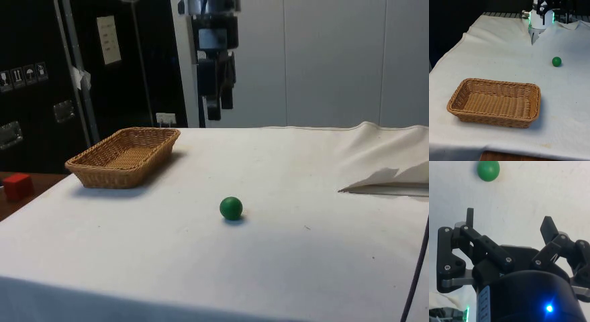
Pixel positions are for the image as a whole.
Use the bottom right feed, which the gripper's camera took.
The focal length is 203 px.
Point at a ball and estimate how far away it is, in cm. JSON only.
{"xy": [488, 170], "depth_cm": 36.5}
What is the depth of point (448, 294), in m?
0.66
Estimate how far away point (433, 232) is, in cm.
51.0
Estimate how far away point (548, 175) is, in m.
0.41
